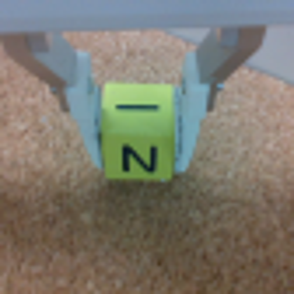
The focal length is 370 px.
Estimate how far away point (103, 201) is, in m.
0.19
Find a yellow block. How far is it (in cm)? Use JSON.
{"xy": [138, 127], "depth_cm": 17.3}
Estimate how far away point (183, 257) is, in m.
0.17
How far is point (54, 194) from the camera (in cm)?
18.7
